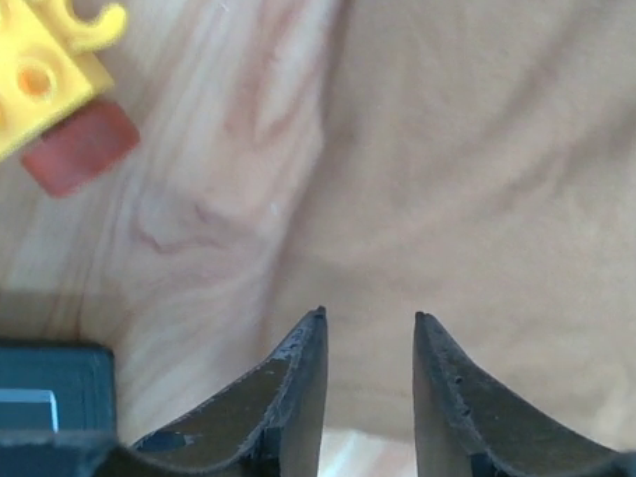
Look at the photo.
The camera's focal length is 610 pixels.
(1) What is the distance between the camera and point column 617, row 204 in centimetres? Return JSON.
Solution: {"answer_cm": 18.0}
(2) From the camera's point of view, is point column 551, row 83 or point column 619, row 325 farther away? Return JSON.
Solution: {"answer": "point column 619, row 325"}
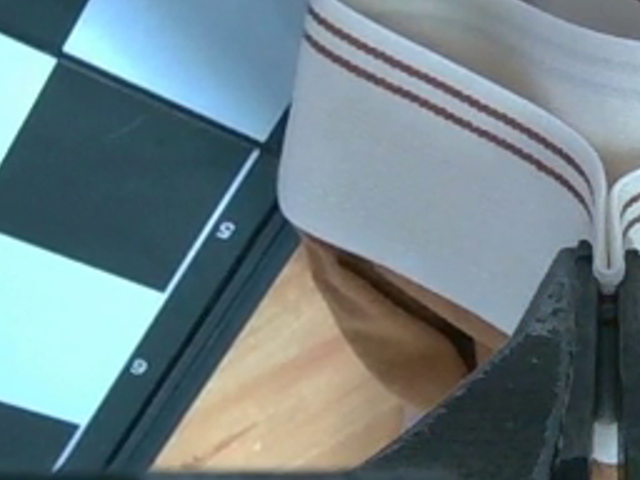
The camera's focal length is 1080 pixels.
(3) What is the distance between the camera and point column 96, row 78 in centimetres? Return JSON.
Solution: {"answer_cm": 19.5}
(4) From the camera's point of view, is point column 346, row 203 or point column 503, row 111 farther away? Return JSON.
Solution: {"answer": "point column 346, row 203"}
